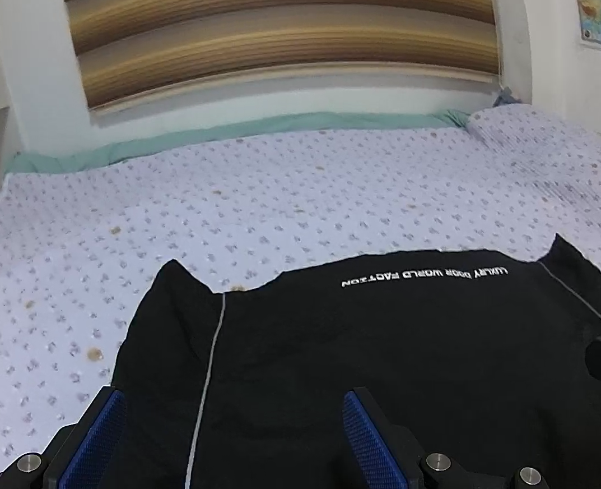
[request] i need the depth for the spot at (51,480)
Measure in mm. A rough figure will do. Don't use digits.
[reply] Forty-seven millimetres.
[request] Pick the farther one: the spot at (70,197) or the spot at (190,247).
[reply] The spot at (70,197).
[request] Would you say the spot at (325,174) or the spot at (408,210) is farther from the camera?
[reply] The spot at (325,174).
